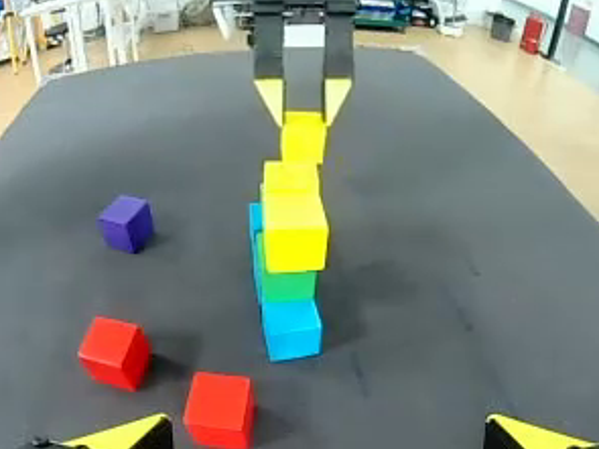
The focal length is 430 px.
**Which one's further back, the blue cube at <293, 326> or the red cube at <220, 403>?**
Farther: the blue cube

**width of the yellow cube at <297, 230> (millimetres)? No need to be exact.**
Best guess: 30mm.

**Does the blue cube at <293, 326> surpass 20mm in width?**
yes

